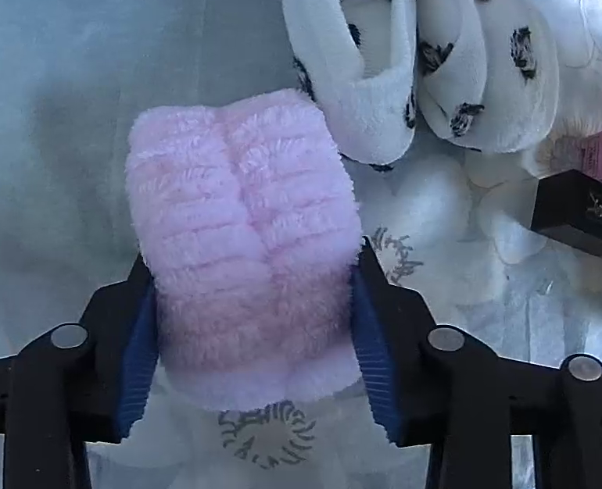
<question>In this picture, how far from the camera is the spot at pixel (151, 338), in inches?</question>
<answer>3.8</answer>
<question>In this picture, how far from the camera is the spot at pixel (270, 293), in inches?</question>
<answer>4.2</answer>
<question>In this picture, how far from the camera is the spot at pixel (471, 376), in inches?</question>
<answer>3.0</answer>
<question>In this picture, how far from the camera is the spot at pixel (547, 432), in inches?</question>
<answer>2.9</answer>
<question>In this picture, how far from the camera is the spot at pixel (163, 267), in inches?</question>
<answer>4.0</answer>
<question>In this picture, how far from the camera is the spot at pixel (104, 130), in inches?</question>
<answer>5.4</answer>
